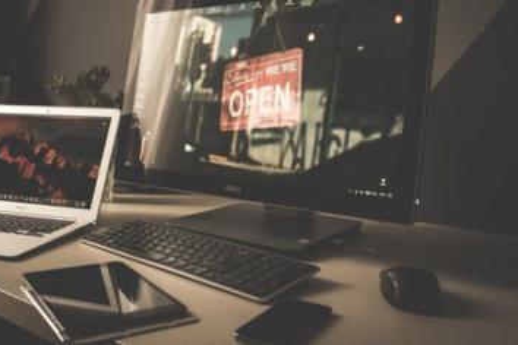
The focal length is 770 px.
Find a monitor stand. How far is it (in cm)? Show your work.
Pixel: (268, 225)
Edges: (169, 221), (357, 230)
Apparent size = √((357 − 169)² + (230 − 221)²) = 188 px
Physical size ≈ 33.4 cm
Depth = focal length × physical size ÷ apparent size = 770 × 33.4 ÷ 188 = 136.8 cm
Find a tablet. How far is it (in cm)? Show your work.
Pixel: (103, 290)
Edges: (24, 277), (185, 307)
Apparent size = √((185 − 24)² + (307 − 277)²) = 164 px
Physical size ≈ 21.4 cm
Depth = focal length × physical size ÷ apparent size = 770 × 21.4 ÷ 164 = 100.5 cm
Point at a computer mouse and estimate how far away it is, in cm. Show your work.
Pixel: (411, 290)
Edges: (379, 275), (441, 303)
Apparent size = √((441 − 379)² + (303 − 275)²) = 68 px
Physical size ≈ 8.8 cm
Depth = focal length × physical size ÷ apparent size = 770 × 8.8 ÷ 68 = 99.6 cm
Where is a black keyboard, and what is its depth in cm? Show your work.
Pixel: (204, 259)
Edges: (87, 233), (309, 277)
Apparent size = √((309 − 87)² + (277 − 233)²) = 226 px
Physical size ≈ 32.7 cm
Depth = focal length × physical size ÷ apparent size = 770 × 32.7 ÷ 226 = 111.4 cm
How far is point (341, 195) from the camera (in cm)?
124.5
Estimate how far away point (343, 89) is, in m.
1.257
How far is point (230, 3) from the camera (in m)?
1.420
